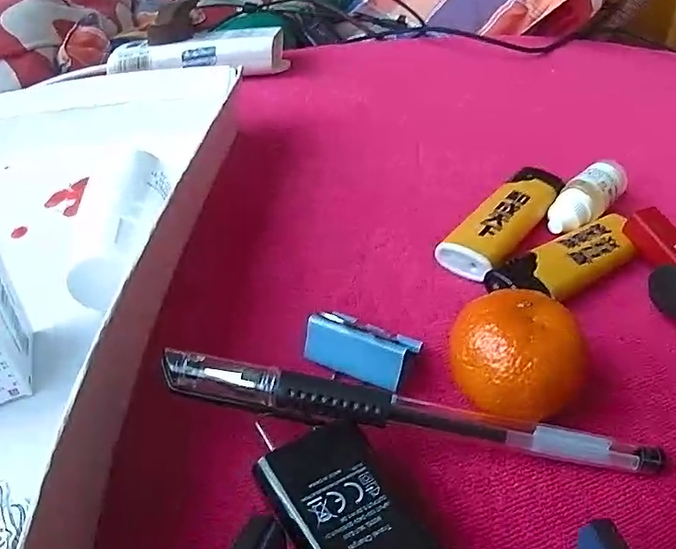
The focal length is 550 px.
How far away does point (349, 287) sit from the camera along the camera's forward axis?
7.85 inches

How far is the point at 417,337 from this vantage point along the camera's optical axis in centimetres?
17.9

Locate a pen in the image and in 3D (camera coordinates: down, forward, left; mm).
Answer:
[410,415], at (36, 137, -19)

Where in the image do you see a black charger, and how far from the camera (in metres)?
(348, 517), 0.114 metres

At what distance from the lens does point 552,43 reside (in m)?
0.449

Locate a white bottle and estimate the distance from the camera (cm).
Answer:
[118, 234], 17.8 cm

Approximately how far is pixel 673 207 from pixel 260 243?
206mm

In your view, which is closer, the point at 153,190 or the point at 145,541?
the point at 145,541

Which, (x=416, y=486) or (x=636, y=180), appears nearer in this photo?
(x=416, y=486)

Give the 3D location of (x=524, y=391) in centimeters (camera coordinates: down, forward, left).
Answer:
(3.0, 13.6, -4.9)

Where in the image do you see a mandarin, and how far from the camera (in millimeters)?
(518, 353), 137 millimeters

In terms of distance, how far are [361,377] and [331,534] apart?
5.8cm

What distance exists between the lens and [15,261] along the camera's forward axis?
0.719 ft

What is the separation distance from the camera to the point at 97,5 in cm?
50.9

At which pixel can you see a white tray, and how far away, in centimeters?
[144,313], 17.2 centimeters

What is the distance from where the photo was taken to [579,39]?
47.9 centimetres

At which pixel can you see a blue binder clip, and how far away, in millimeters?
(359, 349), 161 millimeters

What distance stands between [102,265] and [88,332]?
0.027 metres

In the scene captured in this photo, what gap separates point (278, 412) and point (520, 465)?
0.228 feet

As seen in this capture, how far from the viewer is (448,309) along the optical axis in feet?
0.622

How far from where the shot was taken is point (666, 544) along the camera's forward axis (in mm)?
117

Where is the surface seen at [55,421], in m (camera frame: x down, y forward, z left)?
(0.041, 0.155, 0.093)

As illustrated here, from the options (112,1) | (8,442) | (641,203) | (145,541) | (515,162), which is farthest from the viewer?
(112,1)
